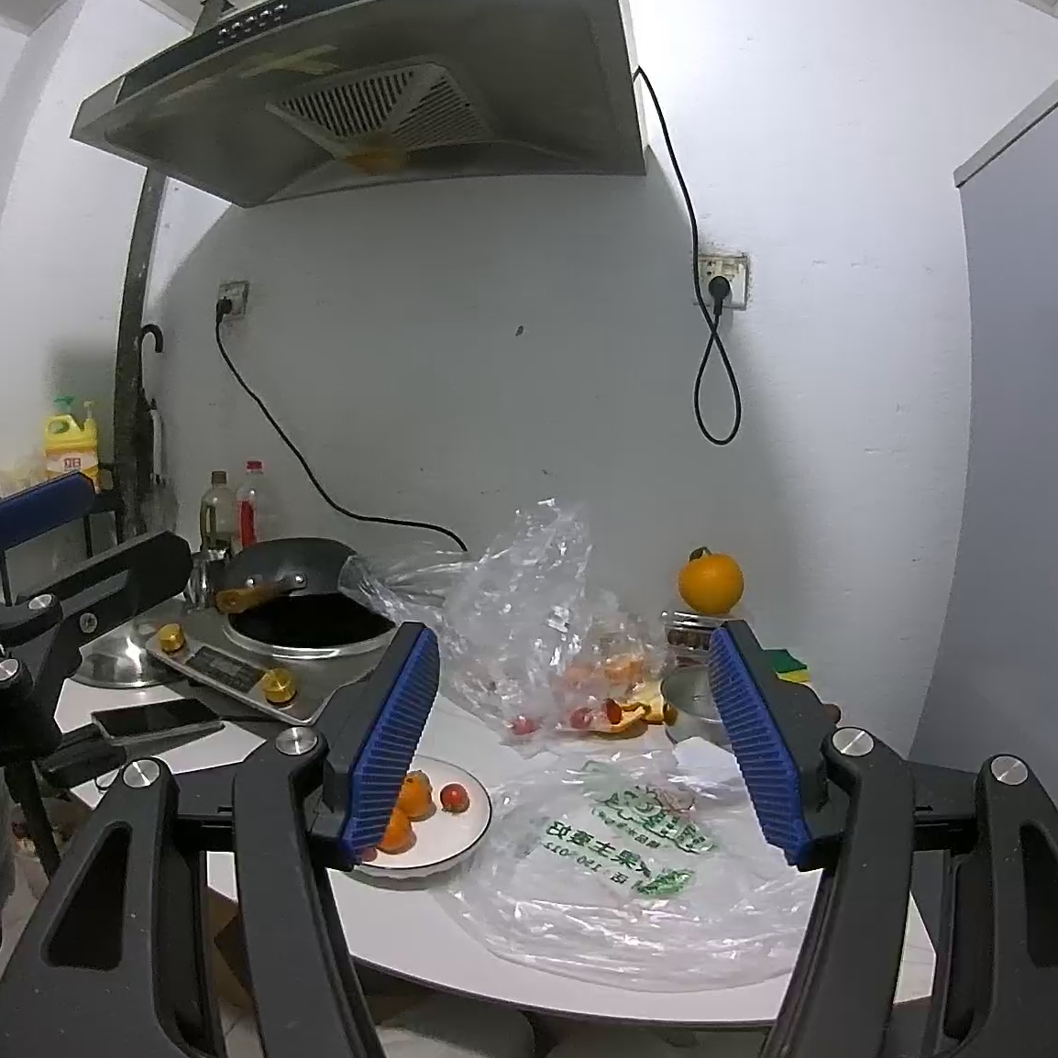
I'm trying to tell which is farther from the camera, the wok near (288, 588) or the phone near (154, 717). The wok.
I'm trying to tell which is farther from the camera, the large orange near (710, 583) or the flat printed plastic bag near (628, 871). The large orange.
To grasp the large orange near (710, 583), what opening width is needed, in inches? About 3.9 in.
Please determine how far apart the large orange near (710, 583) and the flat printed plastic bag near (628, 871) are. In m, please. About 0.443 m.
